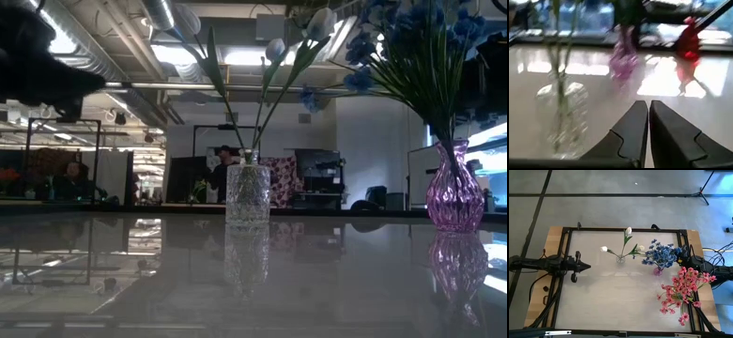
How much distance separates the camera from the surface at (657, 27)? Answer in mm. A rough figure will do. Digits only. 758
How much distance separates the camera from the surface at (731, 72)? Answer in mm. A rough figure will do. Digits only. 612
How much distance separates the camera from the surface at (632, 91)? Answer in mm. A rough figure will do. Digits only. 499
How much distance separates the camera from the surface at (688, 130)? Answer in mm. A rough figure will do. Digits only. 75
